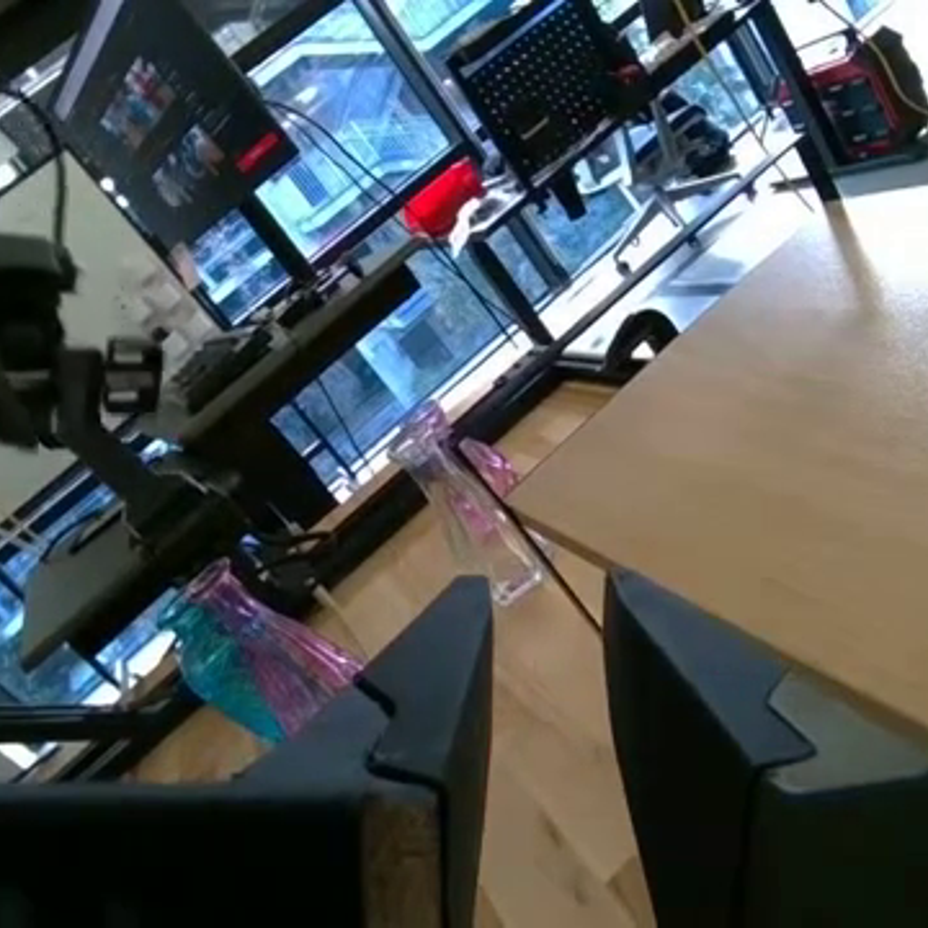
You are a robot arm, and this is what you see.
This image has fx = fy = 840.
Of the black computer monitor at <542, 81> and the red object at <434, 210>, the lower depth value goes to the black computer monitor.
